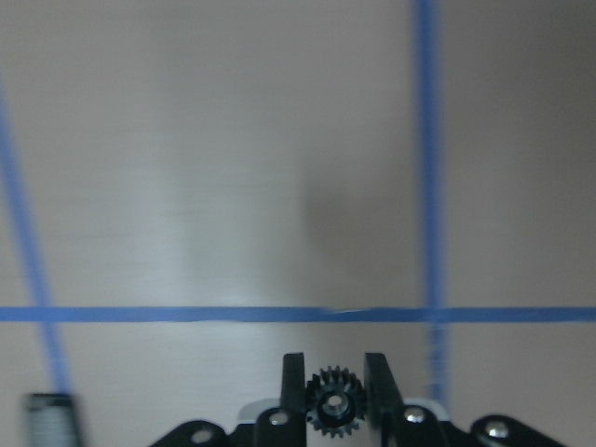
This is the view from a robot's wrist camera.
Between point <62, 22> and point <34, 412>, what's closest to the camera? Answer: point <62, 22>
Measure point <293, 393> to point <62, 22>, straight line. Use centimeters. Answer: 23.2
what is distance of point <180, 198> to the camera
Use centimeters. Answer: 26.3
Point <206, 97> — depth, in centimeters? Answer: 24.5
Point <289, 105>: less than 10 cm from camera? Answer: No
